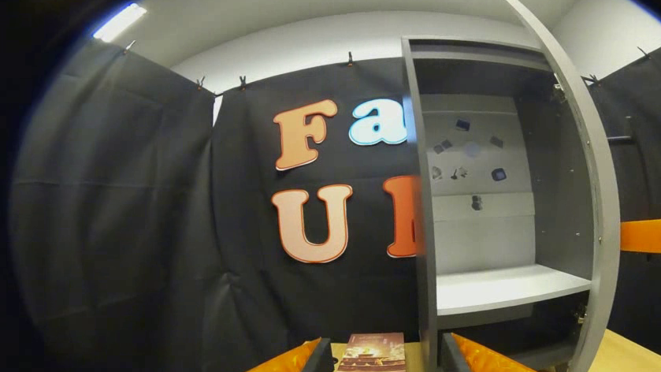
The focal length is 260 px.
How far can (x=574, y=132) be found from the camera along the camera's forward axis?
0.352 m

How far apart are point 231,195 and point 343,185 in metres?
0.487

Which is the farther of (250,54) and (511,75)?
(250,54)

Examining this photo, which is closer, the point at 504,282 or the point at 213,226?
the point at 504,282

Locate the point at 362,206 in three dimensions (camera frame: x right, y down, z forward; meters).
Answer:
(0.113, 0.085, 0.901)

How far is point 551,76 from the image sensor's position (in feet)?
1.277

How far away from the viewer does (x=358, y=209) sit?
90.3cm

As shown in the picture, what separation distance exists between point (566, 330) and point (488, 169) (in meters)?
0.573

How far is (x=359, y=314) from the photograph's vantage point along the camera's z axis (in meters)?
0.826

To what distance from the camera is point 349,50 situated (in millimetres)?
1151

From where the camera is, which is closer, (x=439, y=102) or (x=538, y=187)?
(x=538, y=187)

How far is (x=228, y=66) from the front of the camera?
4.196 ft

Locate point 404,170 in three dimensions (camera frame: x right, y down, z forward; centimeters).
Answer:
(26.9, -6.9, 90.0)

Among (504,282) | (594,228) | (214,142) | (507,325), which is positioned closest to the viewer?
(594,228)

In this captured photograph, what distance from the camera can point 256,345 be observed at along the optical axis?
0.870m

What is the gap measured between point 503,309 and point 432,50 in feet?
2.696

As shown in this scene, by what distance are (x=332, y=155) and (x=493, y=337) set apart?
900 mm

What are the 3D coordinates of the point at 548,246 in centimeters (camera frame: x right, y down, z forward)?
(58.7, 16.3, 47.6)

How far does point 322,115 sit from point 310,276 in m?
0.749

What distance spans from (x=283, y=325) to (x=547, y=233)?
1.106 meters

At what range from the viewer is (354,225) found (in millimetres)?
893

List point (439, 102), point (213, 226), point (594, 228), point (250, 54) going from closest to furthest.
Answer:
point (594, 228), point (439, 102), point (213, 226), point (250, 54)

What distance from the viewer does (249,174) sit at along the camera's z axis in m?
1.047
